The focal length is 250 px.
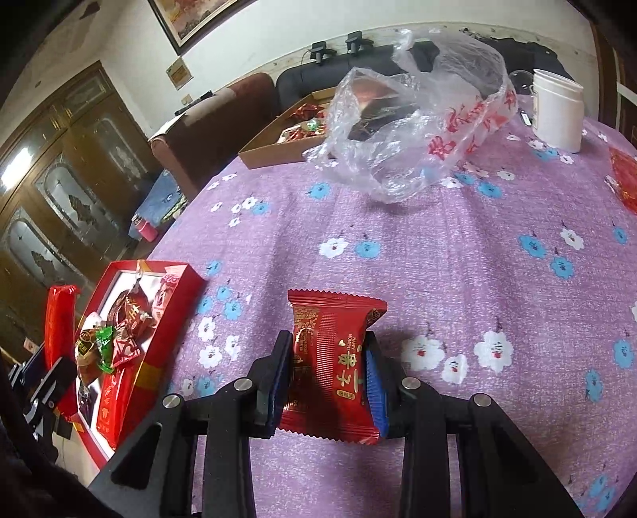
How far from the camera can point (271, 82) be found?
136.0 cm

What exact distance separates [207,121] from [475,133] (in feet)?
4.550

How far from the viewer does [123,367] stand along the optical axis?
18.3 cm

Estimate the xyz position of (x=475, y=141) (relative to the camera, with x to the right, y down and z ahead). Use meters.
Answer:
(0.144, -0.128, 0.176)

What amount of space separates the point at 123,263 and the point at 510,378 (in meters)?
0.488

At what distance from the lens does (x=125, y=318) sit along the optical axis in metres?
0.219

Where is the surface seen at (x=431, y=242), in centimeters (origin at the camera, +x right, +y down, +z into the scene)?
(8.1, -2.5, 17.3)

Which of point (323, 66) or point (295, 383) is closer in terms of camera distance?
point (295, 383)

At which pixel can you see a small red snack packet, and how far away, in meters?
(332, 358), 0.104 meters

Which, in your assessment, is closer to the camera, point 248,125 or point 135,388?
point 135,388

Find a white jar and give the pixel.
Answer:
[557, 109]

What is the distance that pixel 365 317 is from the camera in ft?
0.366

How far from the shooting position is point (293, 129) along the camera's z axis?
16.40 inches

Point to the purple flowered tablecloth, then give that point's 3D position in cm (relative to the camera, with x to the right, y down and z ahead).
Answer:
(457, 259), at (9.4, -1.1, 15.6)

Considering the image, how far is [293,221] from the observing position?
245 millimetres

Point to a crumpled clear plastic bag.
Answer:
(418, 119)

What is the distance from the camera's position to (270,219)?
263mm

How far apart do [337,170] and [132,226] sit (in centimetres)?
259.3

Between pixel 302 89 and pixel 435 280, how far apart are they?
151.2 cm

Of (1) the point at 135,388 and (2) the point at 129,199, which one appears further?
(2) the point at 129,199

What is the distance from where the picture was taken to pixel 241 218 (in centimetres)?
29.0
